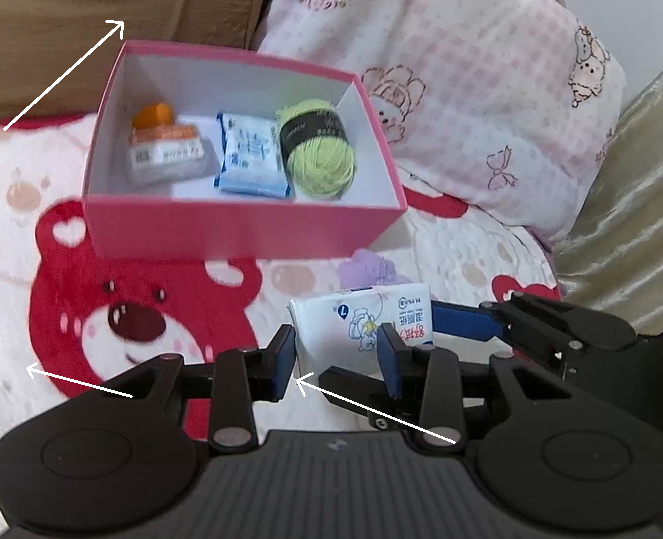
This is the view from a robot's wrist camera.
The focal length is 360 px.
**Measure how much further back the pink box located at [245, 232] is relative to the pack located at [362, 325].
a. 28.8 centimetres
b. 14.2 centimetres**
b.

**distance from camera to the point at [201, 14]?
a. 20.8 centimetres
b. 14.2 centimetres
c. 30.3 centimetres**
c.

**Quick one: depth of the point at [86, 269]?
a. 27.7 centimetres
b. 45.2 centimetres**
a.

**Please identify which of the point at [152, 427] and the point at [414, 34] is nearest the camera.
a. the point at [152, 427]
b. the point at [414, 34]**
a.

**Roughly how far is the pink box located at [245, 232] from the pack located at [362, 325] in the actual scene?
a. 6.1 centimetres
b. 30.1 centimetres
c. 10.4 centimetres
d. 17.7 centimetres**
d.

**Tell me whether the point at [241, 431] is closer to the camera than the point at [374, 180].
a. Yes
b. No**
a.

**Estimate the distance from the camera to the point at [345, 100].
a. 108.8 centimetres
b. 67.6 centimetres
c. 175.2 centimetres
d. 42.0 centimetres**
d.

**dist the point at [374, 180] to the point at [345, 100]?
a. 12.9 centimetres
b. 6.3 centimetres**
a.

